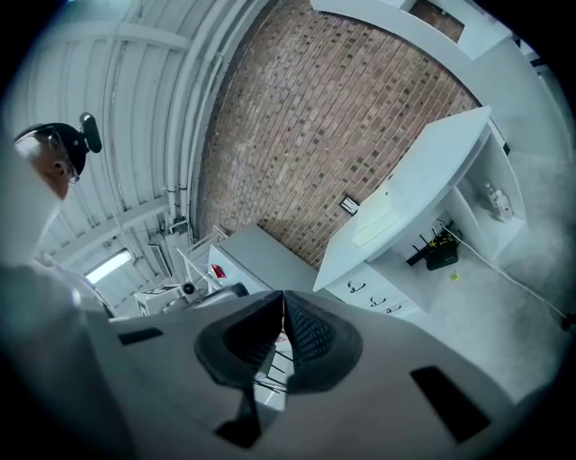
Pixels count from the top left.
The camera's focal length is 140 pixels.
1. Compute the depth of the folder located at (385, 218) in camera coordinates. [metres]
Approximately 0.477 metres.
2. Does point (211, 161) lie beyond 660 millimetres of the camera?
Yep.
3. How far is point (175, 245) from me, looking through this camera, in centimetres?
Approximately 204.7 centimetres.
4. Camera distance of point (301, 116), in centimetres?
Approximately 88.2 centimetres.
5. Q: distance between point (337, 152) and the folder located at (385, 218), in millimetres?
Approximately 676 millimetres.
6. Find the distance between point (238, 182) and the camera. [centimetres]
Approximately 140.3 centimetres.
